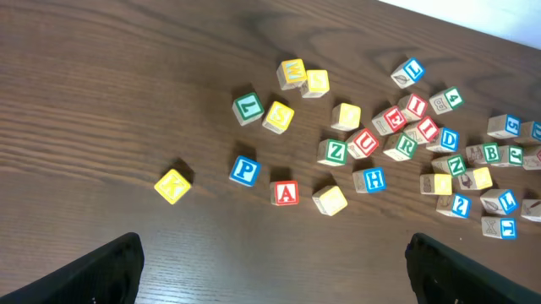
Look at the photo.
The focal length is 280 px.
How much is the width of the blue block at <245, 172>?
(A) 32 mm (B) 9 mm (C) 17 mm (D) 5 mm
A
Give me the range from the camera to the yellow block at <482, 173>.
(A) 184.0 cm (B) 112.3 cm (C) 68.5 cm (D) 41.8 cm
D
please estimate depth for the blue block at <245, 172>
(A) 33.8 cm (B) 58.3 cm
A
